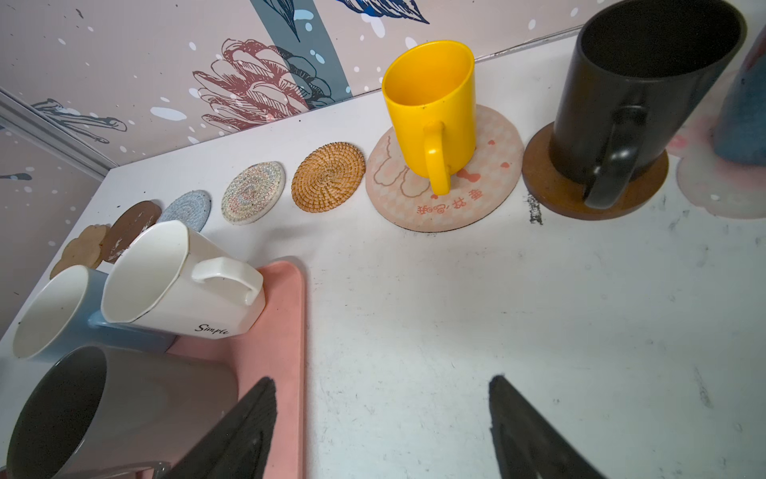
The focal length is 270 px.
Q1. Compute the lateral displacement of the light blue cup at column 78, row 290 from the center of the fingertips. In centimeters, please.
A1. left 29.3

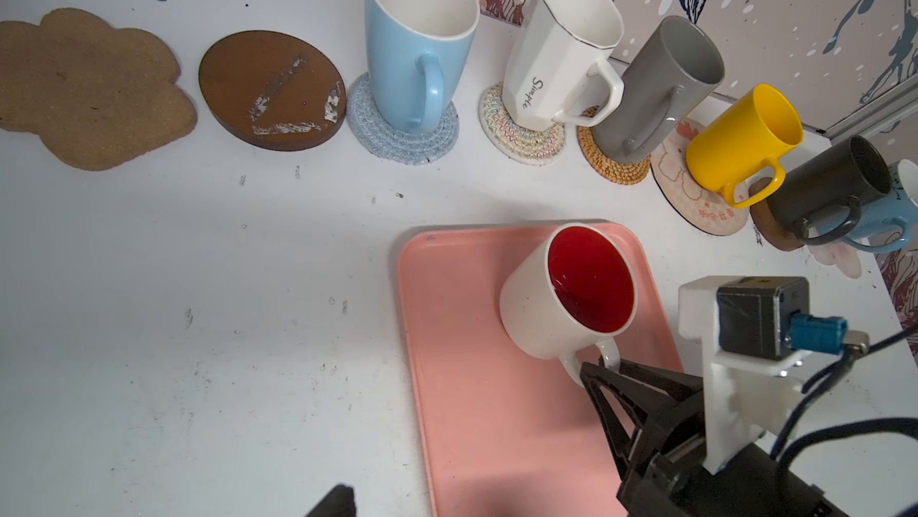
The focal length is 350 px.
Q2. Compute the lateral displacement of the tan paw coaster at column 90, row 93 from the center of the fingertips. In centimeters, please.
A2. left 28.6

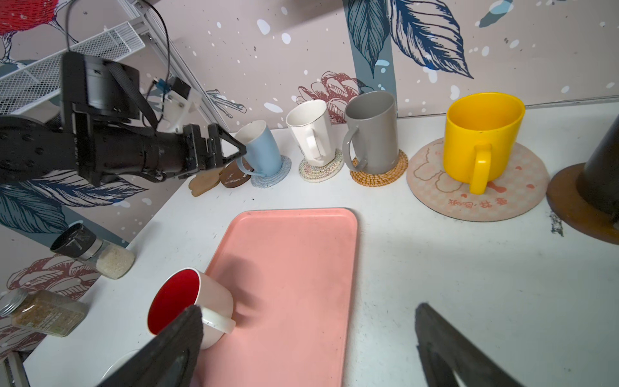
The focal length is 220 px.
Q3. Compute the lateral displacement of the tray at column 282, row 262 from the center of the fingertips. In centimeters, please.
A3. left 4.0

